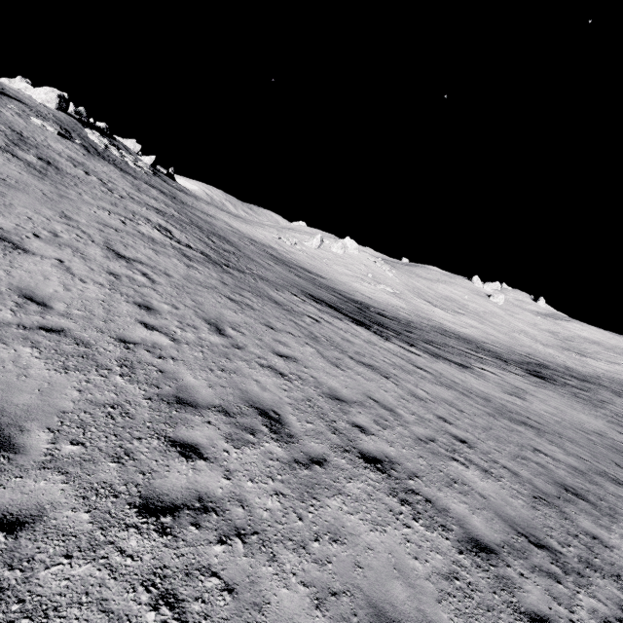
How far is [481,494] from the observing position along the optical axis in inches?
271

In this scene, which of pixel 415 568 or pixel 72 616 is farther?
pixel 415 568

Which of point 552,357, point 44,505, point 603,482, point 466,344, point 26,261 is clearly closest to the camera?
point 44,505

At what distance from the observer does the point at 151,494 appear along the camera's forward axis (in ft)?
13.0

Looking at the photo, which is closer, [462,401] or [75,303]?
[75,303]

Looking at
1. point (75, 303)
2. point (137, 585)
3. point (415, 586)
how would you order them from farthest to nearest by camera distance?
point (75, 303) > point (415, 586) > point (137, 585)

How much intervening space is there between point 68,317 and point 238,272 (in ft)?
36.4

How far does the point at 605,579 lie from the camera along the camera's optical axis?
5.86 m

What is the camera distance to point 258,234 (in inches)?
1747

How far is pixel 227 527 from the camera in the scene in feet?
13.0

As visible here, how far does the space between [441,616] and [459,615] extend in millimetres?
324

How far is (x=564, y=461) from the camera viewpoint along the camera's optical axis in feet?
35.5

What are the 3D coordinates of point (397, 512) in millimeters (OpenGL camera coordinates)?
(1481, -3456, -5355)

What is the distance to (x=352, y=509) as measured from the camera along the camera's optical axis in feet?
16.5

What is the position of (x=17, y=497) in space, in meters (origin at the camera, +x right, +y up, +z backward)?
(-3.16, -2.00, -3.35)

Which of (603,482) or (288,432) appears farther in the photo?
(603,482)

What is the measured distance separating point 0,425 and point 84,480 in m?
1.38

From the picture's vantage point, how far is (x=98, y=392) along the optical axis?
516 centimetres

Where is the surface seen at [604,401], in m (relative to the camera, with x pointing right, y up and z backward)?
(25.70, -7.89, -27.28)

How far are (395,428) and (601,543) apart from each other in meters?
4.90

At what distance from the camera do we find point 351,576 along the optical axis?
3988mm

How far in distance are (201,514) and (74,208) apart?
16.0 meters

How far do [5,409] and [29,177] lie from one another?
675 inches
